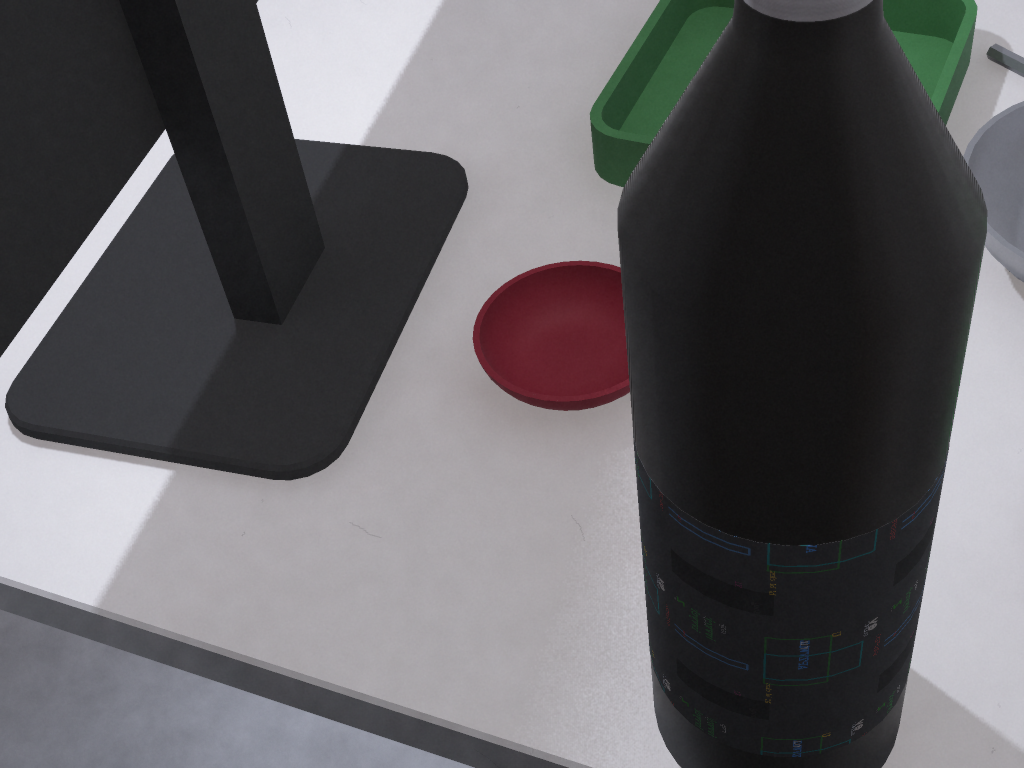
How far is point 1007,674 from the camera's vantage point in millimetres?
506

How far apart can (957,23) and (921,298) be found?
49.5cm

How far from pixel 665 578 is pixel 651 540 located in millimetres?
13

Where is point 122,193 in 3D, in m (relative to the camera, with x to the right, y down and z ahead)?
(-0.211, -0.103, 0.760)

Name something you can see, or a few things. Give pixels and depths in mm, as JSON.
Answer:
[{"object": "bowl", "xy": [557, 336], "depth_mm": 643}]

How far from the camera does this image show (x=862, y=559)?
376 mm

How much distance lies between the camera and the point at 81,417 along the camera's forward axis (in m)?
0.634

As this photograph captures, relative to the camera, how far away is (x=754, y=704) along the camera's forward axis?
431mm

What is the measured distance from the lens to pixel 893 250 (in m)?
0.307

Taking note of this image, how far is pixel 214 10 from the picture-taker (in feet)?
1.842

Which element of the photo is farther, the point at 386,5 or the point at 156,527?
the point at 386,5

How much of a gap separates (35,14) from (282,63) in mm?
339

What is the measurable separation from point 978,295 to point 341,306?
294 millimetres

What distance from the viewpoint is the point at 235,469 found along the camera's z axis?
609 mm

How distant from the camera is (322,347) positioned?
2.122 ft

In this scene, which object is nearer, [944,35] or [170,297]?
[170,297]

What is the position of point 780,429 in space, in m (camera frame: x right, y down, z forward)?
(0.064, 0.011, 0.335)
